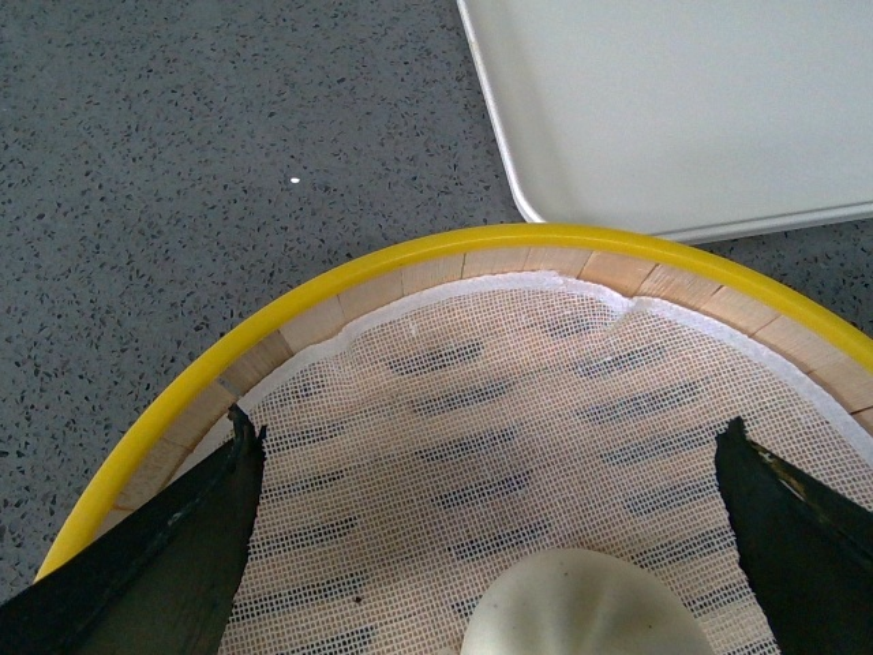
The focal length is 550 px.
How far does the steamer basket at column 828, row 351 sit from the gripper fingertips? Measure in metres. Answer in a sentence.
From the end effector fingertips to the steamer basket it is 0.100m.
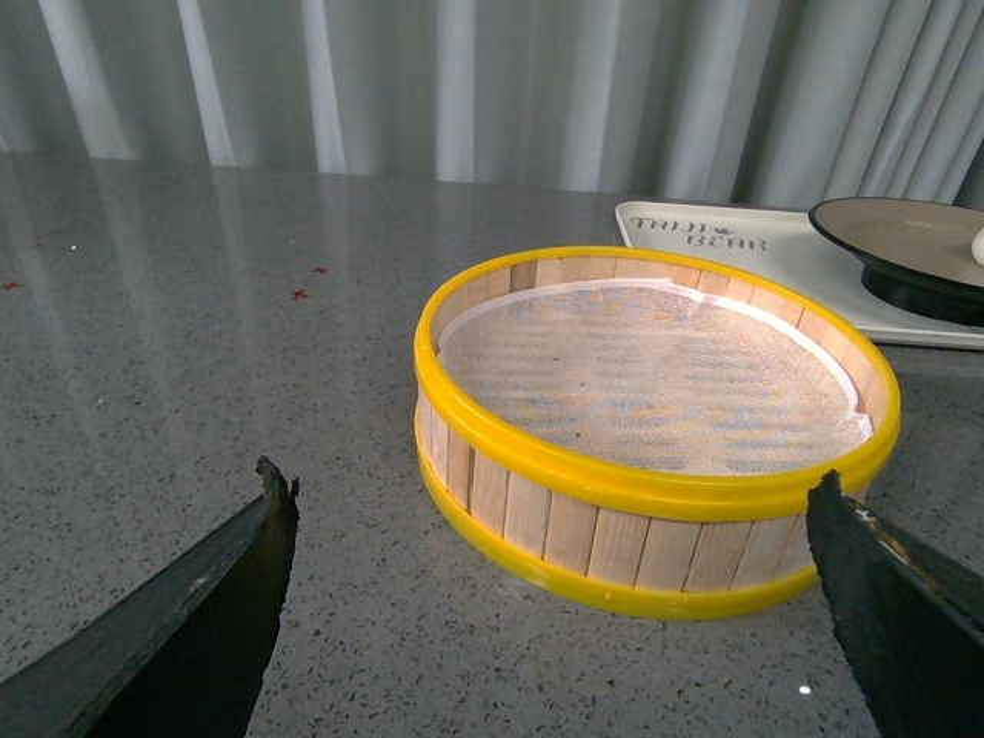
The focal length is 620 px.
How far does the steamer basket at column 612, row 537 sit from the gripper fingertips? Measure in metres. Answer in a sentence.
From the end effector fingertips to the steamer basket it is 0.125m.
